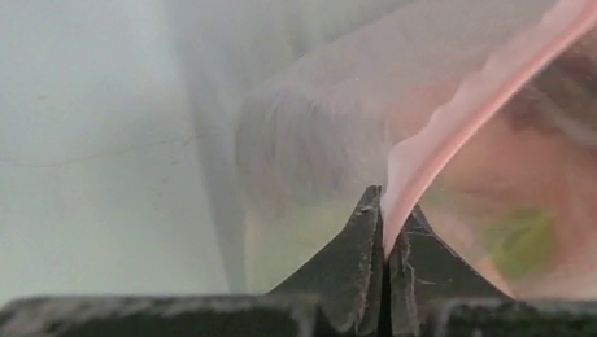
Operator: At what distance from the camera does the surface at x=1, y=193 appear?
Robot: 42.2 centimetres.
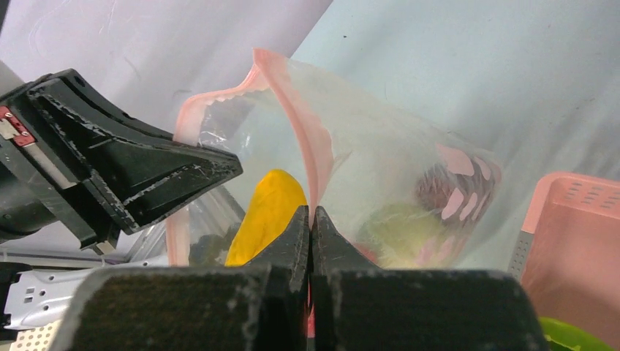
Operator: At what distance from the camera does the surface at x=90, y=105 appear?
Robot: 18.1 centimetres.
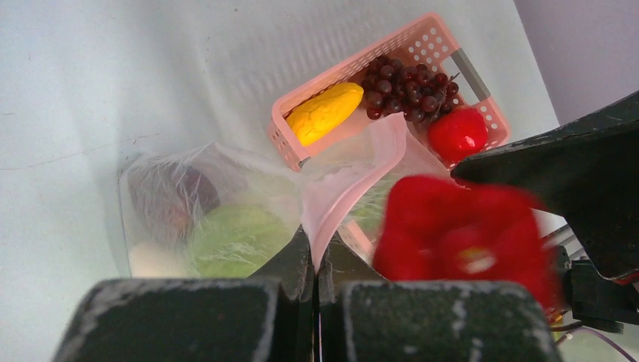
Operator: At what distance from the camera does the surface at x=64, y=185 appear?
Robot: 31.8 centimetres.
